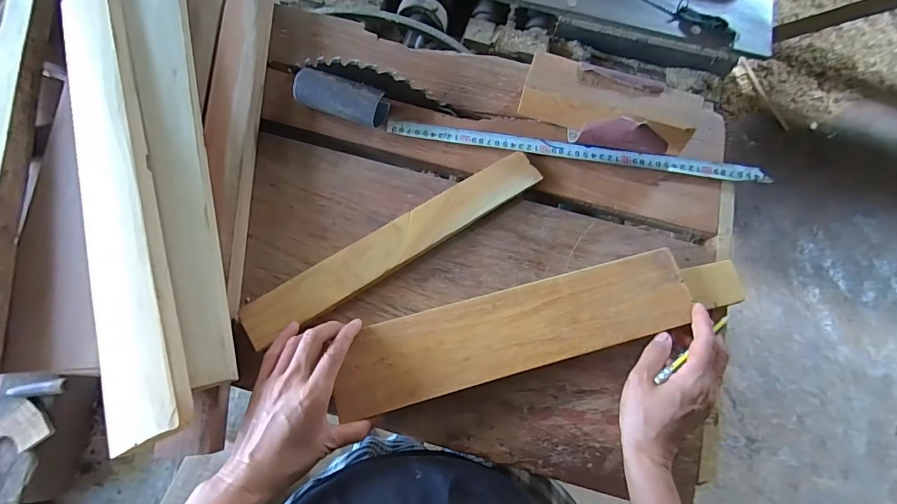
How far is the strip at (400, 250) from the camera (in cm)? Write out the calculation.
Opposite edges: (246, 332), (532, 164)
Real size ≈ 36.8 cm
Size in pixels = √((532 − 246)² + (332 − 164)²) = 332 px
Focal length ≈ 420 px
Depth = focal length × real size / size in pixels = 420 × 36.8 / 332 = 46.6 cm
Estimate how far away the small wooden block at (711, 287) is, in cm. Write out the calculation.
Opposite edges: (689, 290), (739, 279)
Real size ≈ 5.6 cm
Size in pixels = √((739 − 689)² + (290 − 279)²) = 51 px
Depth = focal length × real size / size in pixels = 420 × 5.6 / 51 = 46.1 cm
